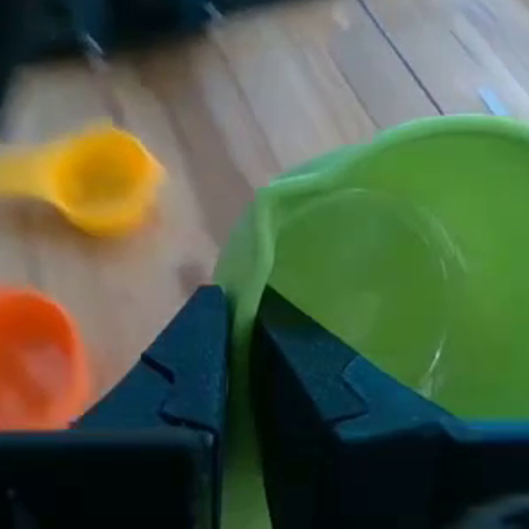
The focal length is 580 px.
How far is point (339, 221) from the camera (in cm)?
13.2
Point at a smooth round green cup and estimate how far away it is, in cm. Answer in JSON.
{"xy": [451, 237], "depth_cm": 13.5}
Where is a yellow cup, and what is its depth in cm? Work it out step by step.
Position in the image: (91, 171)
Edges: (15, 152), (155, 196)
Size in the image = sqrt((155 - 15)^2 + (196 - 152)^2) = 147 px
Physical size: about 10.5 cm
Depth = focal length * physical size / size in the image = 580 * 10.5 / 147 = 41.4 cm
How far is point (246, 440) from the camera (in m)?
0.09
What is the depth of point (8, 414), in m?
0.35
